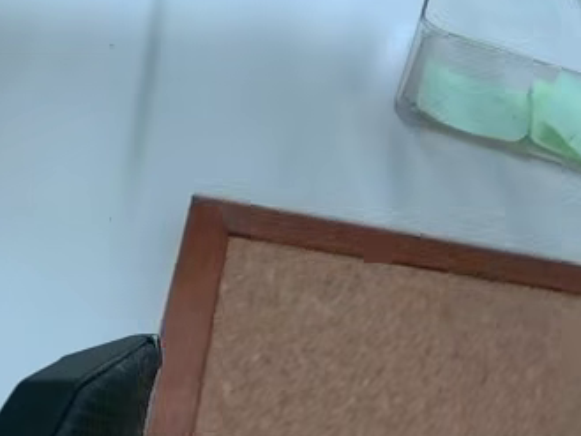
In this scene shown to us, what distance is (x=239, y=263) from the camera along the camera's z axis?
285mm

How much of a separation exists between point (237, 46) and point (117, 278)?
181mm

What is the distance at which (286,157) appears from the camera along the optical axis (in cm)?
35.1

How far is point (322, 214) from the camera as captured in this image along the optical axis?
0.327m

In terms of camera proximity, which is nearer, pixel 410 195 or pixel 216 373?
pixel 216 373

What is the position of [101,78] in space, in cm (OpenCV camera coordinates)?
(-9.6, -7.0, 37.0)

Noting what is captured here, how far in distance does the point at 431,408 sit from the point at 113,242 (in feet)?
0.480

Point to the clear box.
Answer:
(546, 62)

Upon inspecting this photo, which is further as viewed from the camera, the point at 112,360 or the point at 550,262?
the point at 550,262

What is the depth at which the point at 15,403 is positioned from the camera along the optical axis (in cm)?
7.2

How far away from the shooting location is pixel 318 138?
0.366 metres

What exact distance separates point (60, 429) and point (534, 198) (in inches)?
13.11

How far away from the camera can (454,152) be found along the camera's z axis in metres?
0.377

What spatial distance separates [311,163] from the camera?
35.1 cm

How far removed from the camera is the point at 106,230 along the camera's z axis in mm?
299

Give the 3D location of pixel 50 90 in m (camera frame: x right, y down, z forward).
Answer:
(-0.118, -0.062, 0.357)

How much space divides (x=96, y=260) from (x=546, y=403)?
0.187 meters

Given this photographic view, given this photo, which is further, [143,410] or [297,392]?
[297,392]
